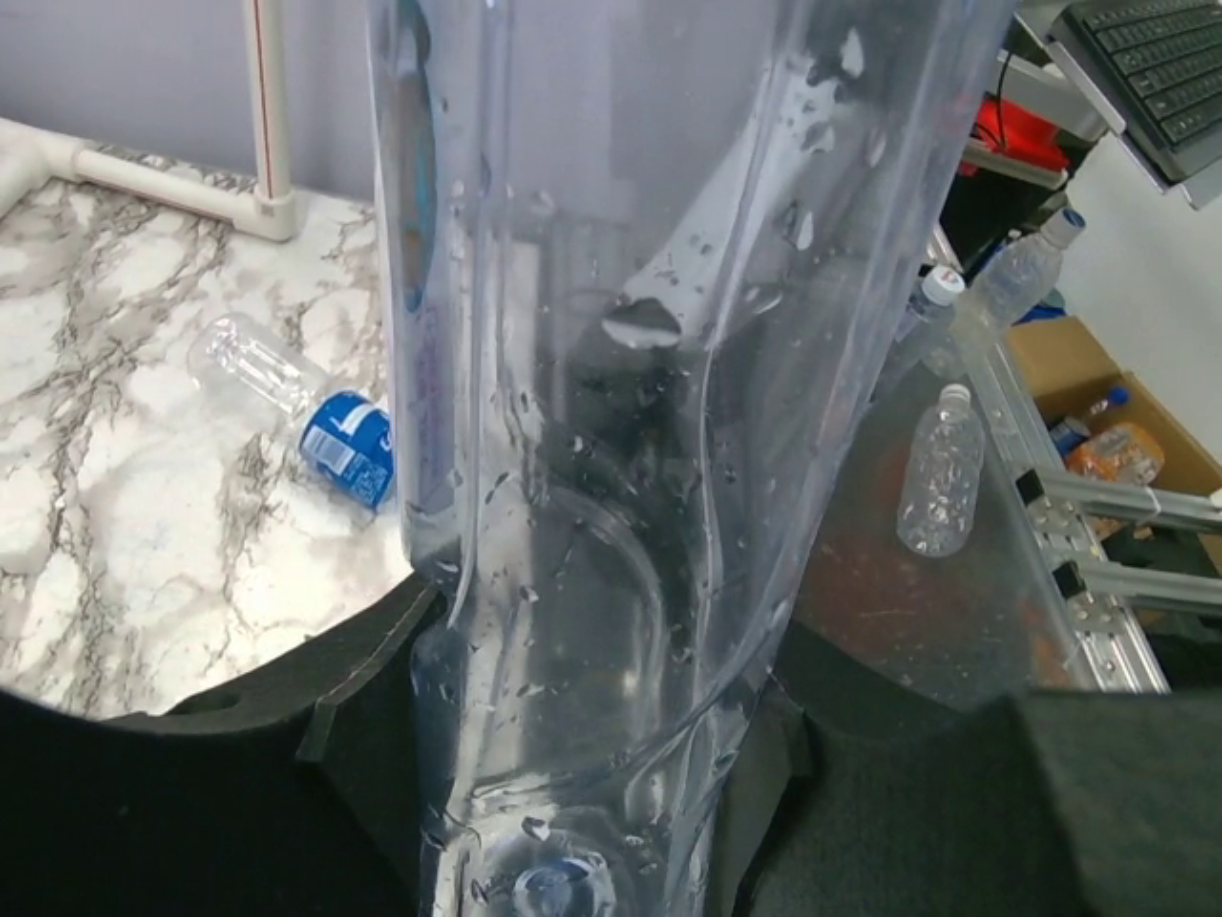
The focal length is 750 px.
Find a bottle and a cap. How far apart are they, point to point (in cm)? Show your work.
Bottle: at (936, 516), depth ≈ 66.2 cm
Cap: at (944, 285), depth ≈ 62.7 cm
Offset in the image plane ≈ 19.7 cm
Depth offset = 66.2 - 62.7 = 3.5 cm
Straight-line distance = √(offset in the image plane² + depth offset²) = √(19.7² + 3.5²) = 20.0 cm
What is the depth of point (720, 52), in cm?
6.5
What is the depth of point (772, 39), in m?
0.064
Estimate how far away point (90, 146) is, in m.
0.643
